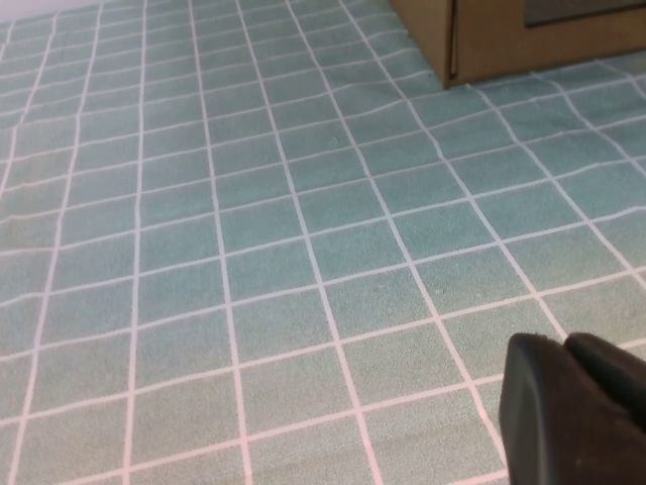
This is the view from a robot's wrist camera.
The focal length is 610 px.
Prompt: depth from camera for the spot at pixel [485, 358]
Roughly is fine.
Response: about 10 inches

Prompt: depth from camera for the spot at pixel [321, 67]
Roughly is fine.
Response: about 18 inches

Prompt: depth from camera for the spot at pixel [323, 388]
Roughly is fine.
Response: about 10 inches

